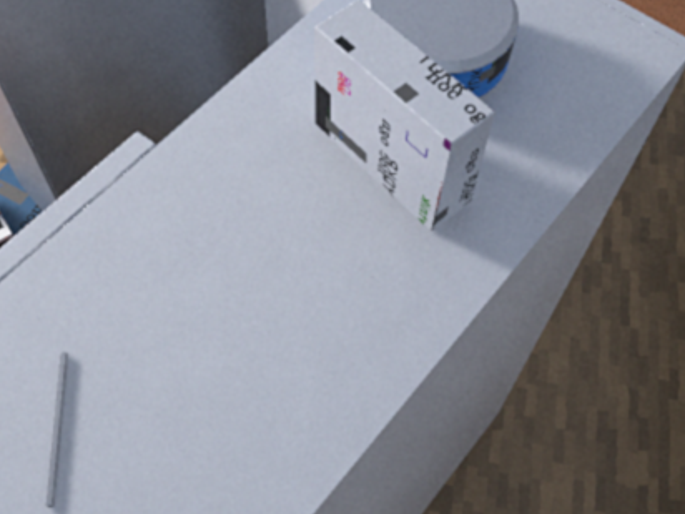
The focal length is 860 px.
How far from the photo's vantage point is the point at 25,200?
1.182 metres

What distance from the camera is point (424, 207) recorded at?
1.400 ft

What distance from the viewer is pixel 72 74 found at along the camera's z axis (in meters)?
0.872

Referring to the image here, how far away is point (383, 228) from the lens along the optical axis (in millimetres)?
438

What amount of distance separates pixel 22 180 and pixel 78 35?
363 millimetres

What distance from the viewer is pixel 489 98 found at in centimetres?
48.2

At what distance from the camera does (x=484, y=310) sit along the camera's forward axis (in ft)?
1.402

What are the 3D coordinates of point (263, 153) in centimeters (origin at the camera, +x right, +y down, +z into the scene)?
(-4.2, -5.4, 45.9)

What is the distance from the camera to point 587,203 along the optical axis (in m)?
0.520

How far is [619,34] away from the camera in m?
0.508

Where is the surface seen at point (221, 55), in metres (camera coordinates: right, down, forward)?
(-0.138, -0.231, 1.007)

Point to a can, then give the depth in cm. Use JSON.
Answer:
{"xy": [451, 15], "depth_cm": 46.4}
